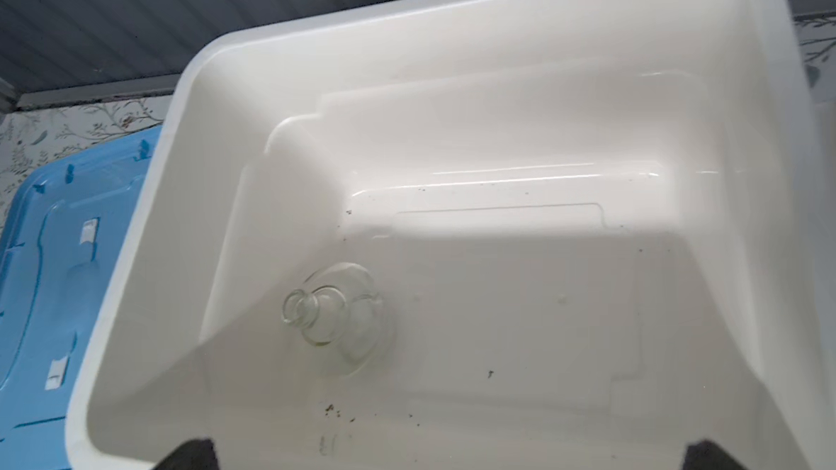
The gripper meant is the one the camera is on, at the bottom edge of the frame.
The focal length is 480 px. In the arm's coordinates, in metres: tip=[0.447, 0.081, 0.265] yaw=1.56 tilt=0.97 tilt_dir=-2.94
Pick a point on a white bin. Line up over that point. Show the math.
White bin: at (530, 39)
Going straight down, the gripper lands at: (558, 460)
Gap right in the picture ~ 0.019 m, after correcting for the viewing angle (in raw pixels, the point is left of the landing spot)
Gap up in the picture ~ 0.198 m
Picture right, in the arm's axes = (cos(yaw), sin(yaw)) = (cos(1.56), sin(1.56)) = (0.011, 1.000)
Picture up, in the arm's axes = (-sin(yaw), cos(yaw)) = (-1.000, 0.011)
Move = gap right * picture right + gap up * picture up = 0.019 * (0.011, 1.000) + 0.198 * (-1.000, 0.011) = (-0.198, 0.021) m
Goal = tip + move = (0.447, 0.081) + (-0.198, 0.021) = (0.249, 0.102) m
Length of the move = sqrt((-0.198)**2 + 0.021**2) = 0.199 m
Already lined up (within 0.02 m)? 0.199 >= 0.02, so no
